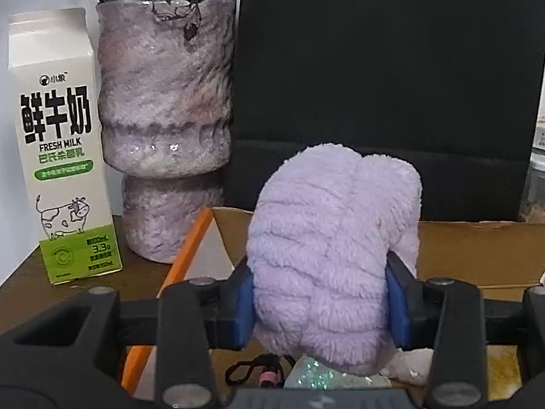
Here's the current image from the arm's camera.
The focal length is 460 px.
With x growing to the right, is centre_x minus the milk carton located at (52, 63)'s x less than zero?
No
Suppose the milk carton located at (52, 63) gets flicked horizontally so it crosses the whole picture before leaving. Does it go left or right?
Right
